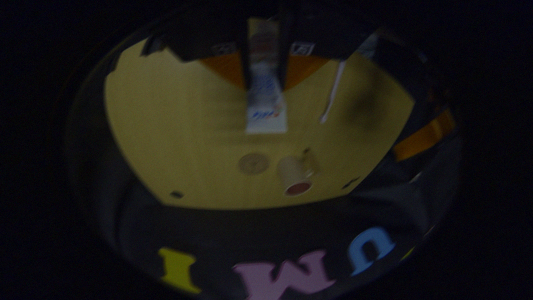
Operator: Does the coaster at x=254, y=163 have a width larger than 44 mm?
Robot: Yep.
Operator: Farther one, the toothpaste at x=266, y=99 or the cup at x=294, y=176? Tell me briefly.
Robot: The cup is further.
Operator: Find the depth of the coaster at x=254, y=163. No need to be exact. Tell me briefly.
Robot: Around 390 mm.
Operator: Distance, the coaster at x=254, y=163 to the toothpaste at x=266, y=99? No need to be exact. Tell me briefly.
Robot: That's roughly 285 mm.
